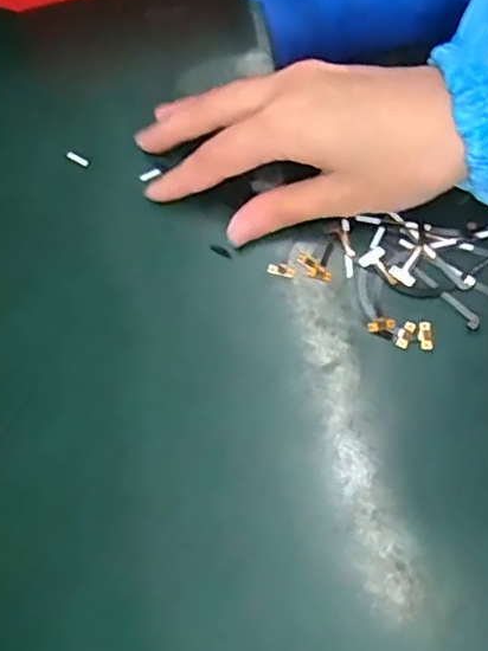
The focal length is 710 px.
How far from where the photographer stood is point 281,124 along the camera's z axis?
0.861 feet

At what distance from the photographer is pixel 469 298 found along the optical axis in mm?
284

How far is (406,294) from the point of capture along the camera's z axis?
0.946ft

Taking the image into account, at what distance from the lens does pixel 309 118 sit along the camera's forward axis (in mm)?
256

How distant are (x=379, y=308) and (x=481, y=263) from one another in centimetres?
4.7

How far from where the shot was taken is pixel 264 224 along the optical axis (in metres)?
0.299

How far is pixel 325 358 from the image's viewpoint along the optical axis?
0.978 ft

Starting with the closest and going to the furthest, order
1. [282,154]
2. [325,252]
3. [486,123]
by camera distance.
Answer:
[486,123]
[282,154]
[325,252]

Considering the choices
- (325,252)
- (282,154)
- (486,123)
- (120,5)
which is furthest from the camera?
(120,5)

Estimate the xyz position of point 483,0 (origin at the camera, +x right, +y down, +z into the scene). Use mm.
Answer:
(89, -122, 243)

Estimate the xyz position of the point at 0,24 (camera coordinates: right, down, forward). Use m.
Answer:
(-0.127, -0.159, 0.374)

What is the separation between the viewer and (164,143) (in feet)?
1.038

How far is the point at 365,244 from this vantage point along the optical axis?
0.991 feet

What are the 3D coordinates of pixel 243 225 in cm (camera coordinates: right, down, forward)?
(0.0, -4.3, 30.1)

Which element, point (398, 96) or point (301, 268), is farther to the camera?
point (301, 268)

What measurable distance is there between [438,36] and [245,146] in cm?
10.8

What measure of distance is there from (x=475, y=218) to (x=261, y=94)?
10.2 centimetres

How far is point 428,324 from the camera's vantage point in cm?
28.3

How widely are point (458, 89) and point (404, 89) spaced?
0.068ft

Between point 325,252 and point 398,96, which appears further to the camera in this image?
point 325,252

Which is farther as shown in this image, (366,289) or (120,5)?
(120,5)

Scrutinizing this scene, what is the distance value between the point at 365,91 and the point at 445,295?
9.0cm

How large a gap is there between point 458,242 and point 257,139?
0.095 metres
